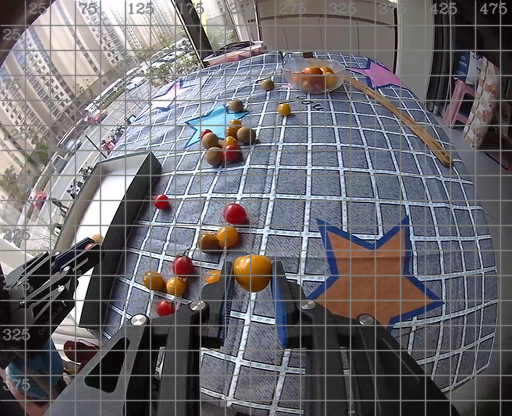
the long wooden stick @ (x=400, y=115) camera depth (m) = 0.23
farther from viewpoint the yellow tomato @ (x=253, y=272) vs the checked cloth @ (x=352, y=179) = checked cloth
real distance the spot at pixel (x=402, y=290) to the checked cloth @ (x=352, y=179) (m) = 0.13
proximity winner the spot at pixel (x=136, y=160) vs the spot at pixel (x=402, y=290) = spot at pixel (x=402, y=290)
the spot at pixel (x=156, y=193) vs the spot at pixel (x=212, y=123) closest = spot at pixel (x=156, y=193)
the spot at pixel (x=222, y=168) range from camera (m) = 0.26
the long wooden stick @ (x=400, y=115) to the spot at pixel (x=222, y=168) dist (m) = 0.31
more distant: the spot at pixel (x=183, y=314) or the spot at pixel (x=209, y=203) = spot at pixel (x=209, y=203)
